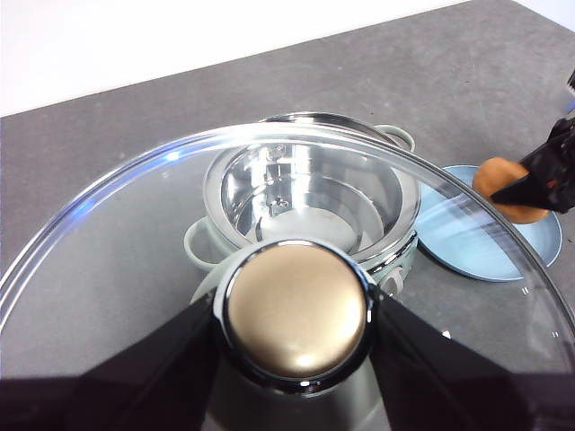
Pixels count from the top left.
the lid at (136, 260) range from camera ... 0.536 meters
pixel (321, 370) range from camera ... 0.095 meters
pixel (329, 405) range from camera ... 0.112 meters
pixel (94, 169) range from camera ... 0.655 meters
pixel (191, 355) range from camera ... 0.097 meters
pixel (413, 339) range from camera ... 0.092 meters
